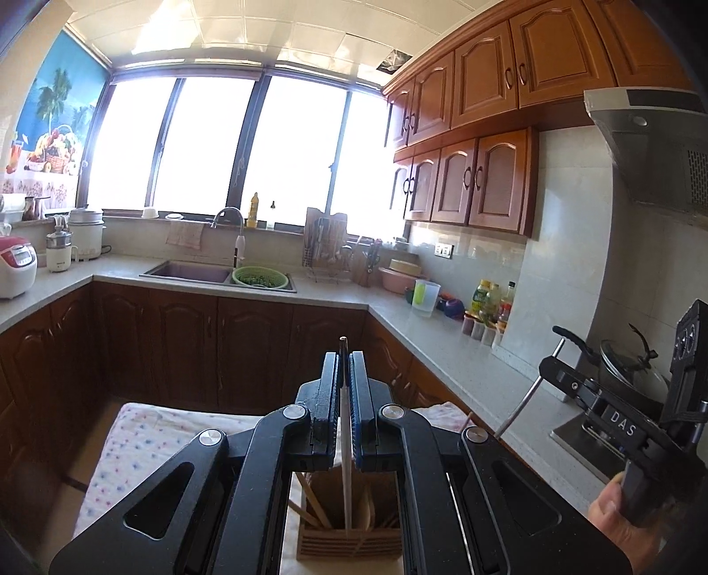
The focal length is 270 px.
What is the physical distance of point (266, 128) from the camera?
1.654m

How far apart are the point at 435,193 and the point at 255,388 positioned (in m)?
1.383

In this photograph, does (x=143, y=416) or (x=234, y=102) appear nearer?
(x=143, y=416)

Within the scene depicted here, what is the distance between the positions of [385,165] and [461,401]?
5.756 feet

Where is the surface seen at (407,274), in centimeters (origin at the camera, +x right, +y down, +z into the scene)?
(41.8, -9.7, 167.3)

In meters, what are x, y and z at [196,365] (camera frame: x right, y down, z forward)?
(-0.719, 0.374, 1.191)

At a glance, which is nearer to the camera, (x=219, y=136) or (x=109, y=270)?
(x=109, y=270)

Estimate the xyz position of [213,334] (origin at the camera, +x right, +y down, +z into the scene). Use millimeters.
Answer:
(-596, 208, 1180)

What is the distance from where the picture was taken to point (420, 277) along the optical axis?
1798mm

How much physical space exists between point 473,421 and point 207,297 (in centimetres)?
113.1

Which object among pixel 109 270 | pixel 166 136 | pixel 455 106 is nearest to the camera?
pixel 455 106

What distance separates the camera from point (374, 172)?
1.932m

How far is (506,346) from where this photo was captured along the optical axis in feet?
2.838

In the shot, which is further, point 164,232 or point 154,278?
point 164,232

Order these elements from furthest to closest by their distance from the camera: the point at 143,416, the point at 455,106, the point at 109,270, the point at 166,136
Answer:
the point at 166,136 → the point at 109,270 → the point at 455,106 → the point at 143,416

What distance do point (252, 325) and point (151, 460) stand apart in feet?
3.046

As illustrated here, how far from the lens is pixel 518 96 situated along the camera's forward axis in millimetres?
609

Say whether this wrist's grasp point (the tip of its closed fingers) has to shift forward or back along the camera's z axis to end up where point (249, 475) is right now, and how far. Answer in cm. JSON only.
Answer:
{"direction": "back", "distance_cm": 8.1}

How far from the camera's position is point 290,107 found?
1.650 metres

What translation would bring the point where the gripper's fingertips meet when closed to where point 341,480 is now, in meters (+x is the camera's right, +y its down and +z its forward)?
(0.001, 0.175, 0.119)

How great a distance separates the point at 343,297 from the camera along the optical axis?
137.5cm

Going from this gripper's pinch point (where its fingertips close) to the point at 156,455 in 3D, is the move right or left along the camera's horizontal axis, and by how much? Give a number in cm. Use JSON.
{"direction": "left", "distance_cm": 31.3}

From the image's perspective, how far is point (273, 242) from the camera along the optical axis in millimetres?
1673

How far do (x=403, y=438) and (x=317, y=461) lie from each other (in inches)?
0.95

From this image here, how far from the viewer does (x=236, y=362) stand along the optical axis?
1.242m

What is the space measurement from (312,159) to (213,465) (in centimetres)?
201.1

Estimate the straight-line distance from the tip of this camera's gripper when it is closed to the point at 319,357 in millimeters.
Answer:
1261
